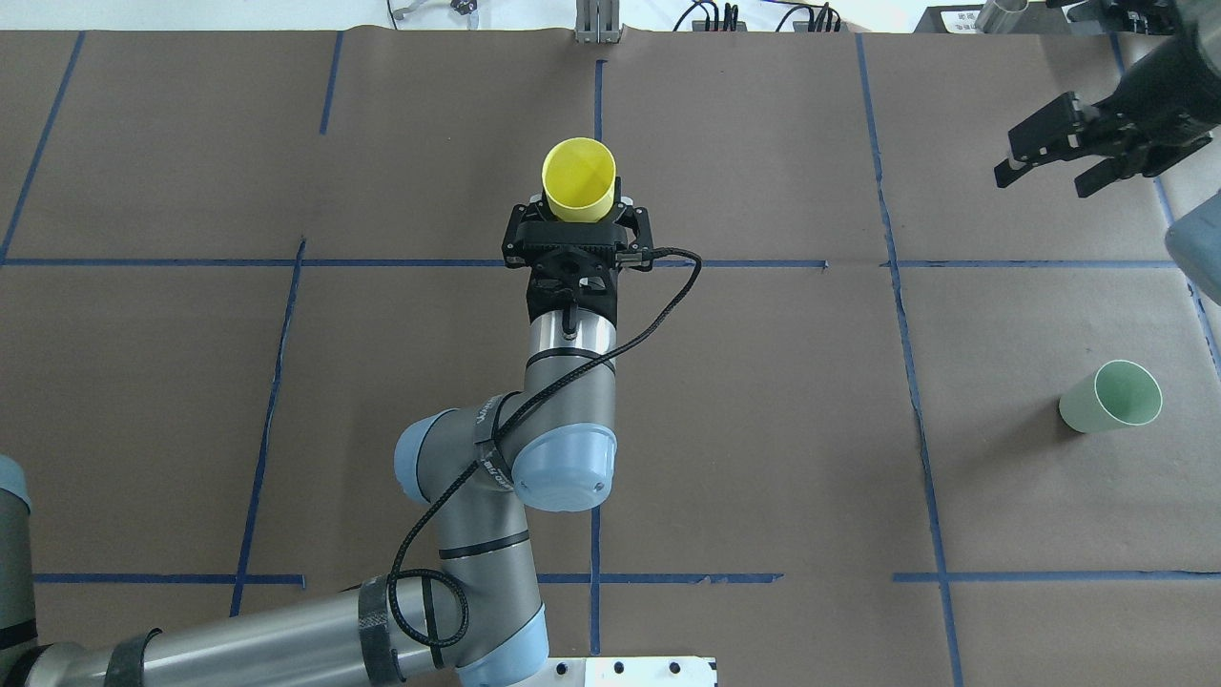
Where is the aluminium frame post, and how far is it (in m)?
(597, 21), 0.992 m
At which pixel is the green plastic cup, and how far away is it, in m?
(1120, 393), 0.804 m
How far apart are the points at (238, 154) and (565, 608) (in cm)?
76.9
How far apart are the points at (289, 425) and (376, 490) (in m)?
0.141
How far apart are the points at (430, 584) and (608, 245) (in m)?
0.300
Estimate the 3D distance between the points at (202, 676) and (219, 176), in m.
0.712
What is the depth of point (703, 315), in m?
0.871
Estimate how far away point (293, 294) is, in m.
0.874
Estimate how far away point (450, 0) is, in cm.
119.5
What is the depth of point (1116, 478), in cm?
80.0
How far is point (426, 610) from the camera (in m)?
0.512
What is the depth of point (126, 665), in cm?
47.0
